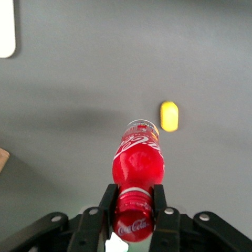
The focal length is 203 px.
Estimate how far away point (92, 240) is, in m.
0.083
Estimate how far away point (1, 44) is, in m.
0.479
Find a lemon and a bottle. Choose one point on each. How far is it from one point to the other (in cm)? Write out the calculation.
Lemon: pixel (169, 116), depth: about 52.1 cm
Bottle: pixel (137, 171), depth: about 15.5 cm
Difference in the image plane: about 9.0 cm
Depth difference = 52.1 - 15.5 = 36.6 cm
Distance = sqrt(difference in the image plane^2 + depth difference^2) = sqrt(9.0^2 + 36.6^2) = 37.7 cm
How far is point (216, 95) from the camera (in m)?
0.554
